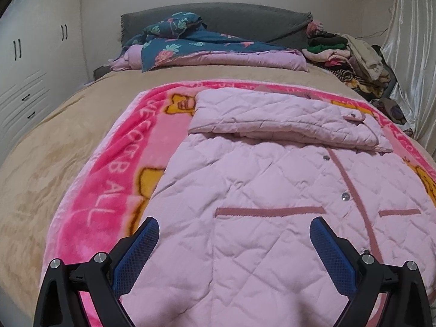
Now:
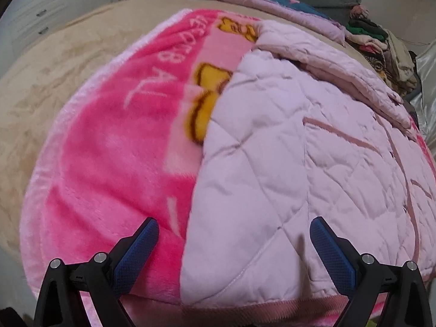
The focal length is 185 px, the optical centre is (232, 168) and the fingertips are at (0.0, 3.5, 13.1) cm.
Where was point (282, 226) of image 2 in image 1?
[184, 311]
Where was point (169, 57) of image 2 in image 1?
[117, 167]
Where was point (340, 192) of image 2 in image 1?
[246, 278]
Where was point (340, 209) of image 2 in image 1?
[245, 293]
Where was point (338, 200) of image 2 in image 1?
[244, 286]
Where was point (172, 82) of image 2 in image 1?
[118, 196]
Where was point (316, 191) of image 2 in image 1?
[220, 281]
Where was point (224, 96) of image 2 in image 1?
[146, 208]
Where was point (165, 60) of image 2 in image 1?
[114, 171]
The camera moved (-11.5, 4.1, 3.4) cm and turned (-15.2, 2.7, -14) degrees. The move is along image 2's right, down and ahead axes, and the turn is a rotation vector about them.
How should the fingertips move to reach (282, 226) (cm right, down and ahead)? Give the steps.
Match in image 1: (184, 311)
Lens distortion: too large to triangulate
Estimated depth: about 12.2 cm
Right of the camera: about 3.5 cm
Down from the camera: about 4.0 cm
Offset = (right, down, depth) - fingertips = (3.5, 4.0, 12.2) - (0.0, 3.5, 13.1) = (3.5, 0.5, -0.9) cm
Between the fingers? maybe
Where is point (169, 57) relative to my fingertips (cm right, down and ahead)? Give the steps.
Match in image 1: (117, 167)
Lens distortion: too large to triangulate
Estimated depth: about 23.5 cm
Right of the camera: about -9.6 cm
Down from the camera: about -17.1 cm
Offset = (right, down, depth) - fingertips = (-9.6, -17.1, 23.5) - (0.0, 3.5, 13.1) = (-9.6, -20.6, 10.4) cm
Between the fingers? no
